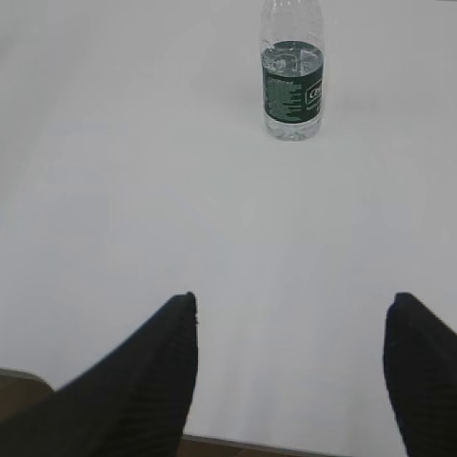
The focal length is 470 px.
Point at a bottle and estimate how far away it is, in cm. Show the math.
Location: (291, 76)
Edges: (262, 70), (323, 70)
Size in pixels = 323 − 262 = 61 px
Actual size ≈ 5.6 cm
Distance from the camera = focal length × actual size / size in pixels = 470 × 5.6 / 61 = 43.1 cm
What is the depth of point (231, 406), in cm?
32.1
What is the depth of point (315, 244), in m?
0.404
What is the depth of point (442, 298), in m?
0.371
